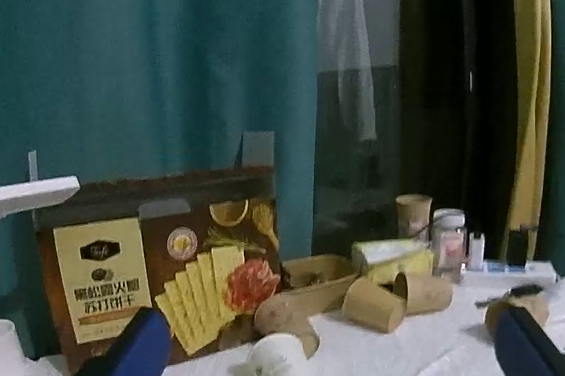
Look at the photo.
> Could you tell me whether the brown paper cup seen at (375, 308) would fit into a gap 13 centimetres wide? Return a boolean.
true
> What is the maximum extent of the brown paper cup seen at (375, 308)? [cm] Answer in a sentence.
Along its longest axis, the brown paper cup seen at (375, 308) measures 9.5 centimetres.
> How far off is the white cup seen at (280, 366) from whoever took this picture? [cm] Answer in a sentence.
The depth at the white cup seen at (280, 366) is 44.4 centimetres.
> Estimate how far from the lens the brown paper cup seen at (375, 308) is. [cm] Answer in a sentence.
The distance from the camera to the brown paper cup seen at (375, 308) is 61.6 centimetres.
